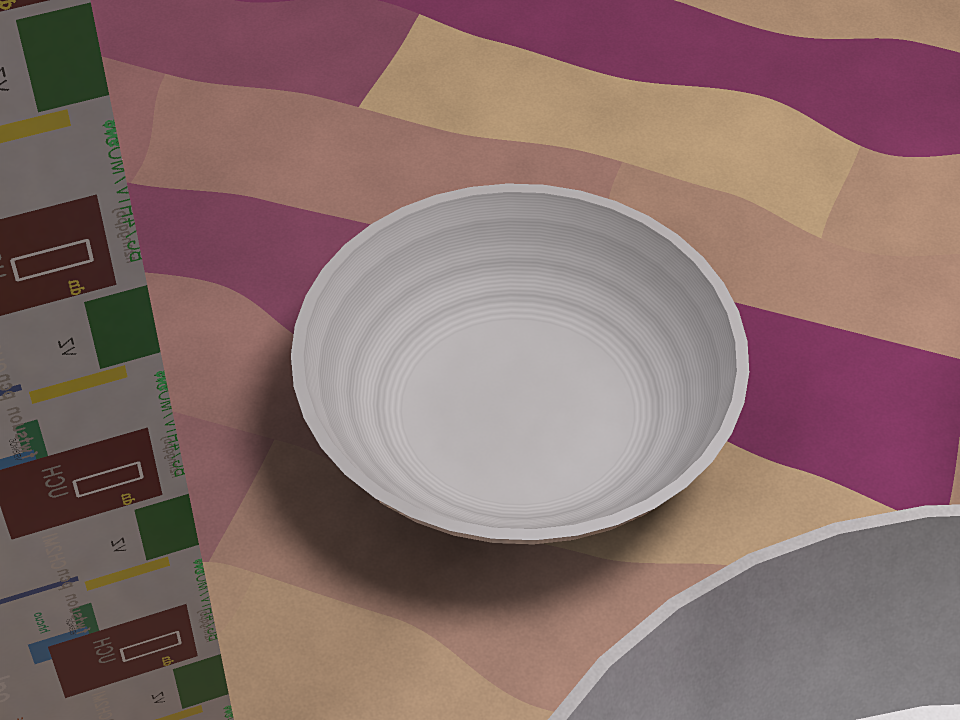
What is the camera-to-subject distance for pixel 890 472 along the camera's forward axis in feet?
1.556

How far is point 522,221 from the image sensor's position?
0.499m

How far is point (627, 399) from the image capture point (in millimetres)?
483

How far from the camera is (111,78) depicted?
56.2 cm

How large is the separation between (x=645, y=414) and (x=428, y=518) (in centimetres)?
7.5

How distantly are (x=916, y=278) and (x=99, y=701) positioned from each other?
0.848ft

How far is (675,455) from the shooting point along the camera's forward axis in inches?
18.10

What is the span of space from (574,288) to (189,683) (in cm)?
17.1

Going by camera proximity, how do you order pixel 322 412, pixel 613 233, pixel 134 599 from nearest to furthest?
pixel 134 599
pixel 322 412
pixel 613 233

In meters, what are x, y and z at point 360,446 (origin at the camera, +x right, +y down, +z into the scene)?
(-0.029, 0.021, 0.461)

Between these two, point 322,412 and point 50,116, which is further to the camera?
point 322,412

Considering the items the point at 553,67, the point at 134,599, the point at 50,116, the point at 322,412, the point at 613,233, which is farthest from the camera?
the point at 553,67

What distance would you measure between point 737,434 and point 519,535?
3.17 inches

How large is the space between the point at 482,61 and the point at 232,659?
0.213 m

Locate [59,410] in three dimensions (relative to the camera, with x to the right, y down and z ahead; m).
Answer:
(-0.066, 0.008, 0.299)

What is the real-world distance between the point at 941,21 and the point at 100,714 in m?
0.347

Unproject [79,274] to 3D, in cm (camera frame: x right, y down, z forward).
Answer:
(-5.9, -1.3, 27.7)

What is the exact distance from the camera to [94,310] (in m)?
0.284

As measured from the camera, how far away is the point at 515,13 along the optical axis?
0.582 meters

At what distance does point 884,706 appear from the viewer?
42.7cm

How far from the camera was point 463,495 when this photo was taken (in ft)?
1.521

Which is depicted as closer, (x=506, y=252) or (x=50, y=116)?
(x=50, y=116)

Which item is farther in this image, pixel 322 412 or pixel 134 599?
pixel 322 412
